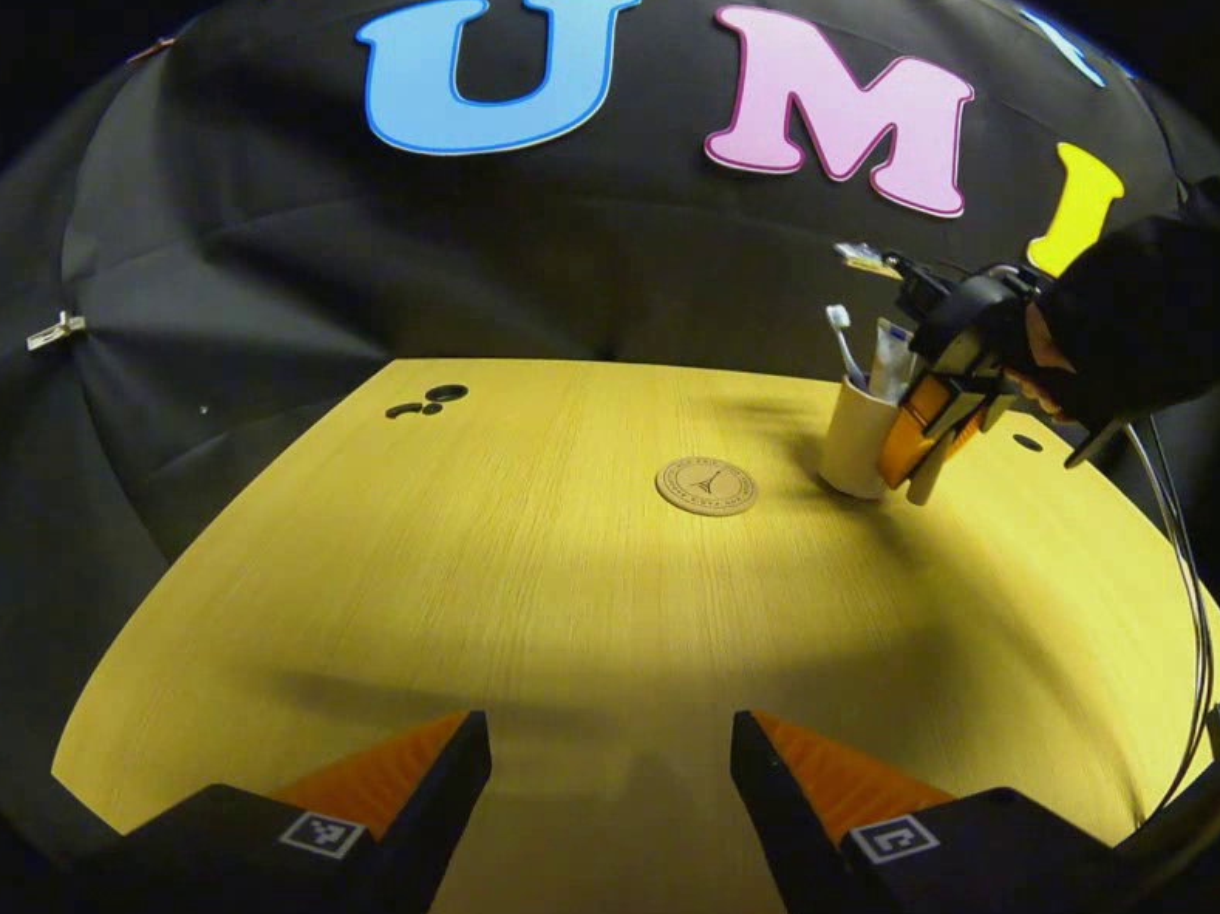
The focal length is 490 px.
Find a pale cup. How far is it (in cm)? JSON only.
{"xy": [855, 443], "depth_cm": 38.5}
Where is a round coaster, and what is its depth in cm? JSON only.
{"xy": [708, 486], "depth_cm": 41.5}
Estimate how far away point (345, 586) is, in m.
0.295
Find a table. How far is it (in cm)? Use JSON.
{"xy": [495, 600], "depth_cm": 29.8}
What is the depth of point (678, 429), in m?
0.502
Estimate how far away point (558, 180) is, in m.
0.454
